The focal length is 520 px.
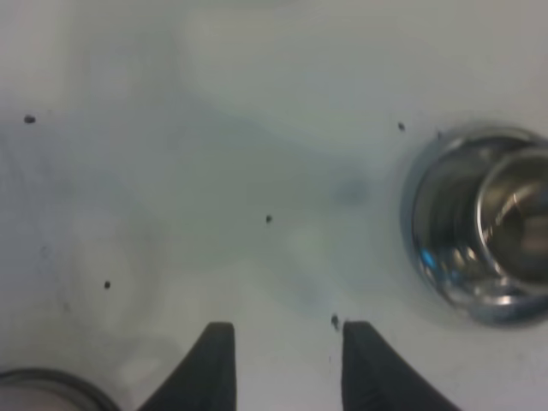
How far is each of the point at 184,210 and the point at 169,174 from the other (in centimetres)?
1.8

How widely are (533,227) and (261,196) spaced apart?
0.123m

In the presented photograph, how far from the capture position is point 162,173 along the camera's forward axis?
0.795 feet

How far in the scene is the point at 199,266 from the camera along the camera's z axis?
0.242 m

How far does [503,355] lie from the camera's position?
25.3 cm

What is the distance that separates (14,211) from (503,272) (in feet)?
0.706

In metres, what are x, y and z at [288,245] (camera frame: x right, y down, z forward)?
(0.005, 0.017, 0.246)

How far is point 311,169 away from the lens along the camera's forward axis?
249 millimetres

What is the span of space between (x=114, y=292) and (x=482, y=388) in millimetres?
179

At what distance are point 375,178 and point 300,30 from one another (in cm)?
8.0

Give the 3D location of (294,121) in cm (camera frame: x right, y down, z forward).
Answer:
(0.8, -4.2, 25.0)

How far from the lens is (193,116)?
24.5 cm

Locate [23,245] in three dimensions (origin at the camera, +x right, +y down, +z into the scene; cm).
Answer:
(-11.4, 1.6, 23.5)

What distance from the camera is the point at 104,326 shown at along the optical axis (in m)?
0.236

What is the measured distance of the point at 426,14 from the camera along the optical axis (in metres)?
0.260

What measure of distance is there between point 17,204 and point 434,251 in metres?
0.193

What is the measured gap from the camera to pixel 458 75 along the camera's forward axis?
26.0 centimetres

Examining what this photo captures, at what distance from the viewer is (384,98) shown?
0.837 feet
